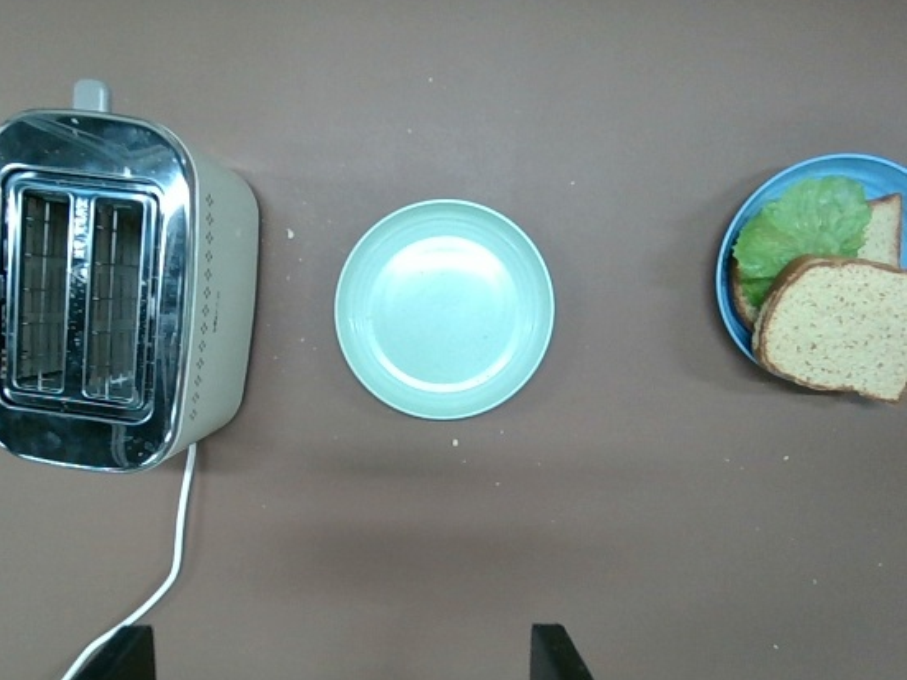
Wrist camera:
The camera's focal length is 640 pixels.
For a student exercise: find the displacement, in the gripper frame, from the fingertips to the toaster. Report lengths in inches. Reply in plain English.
Relative to the jaws and in their own frame, the toaster is 7.7 inches left, 4.4 inches up and 11.9 inches forward.
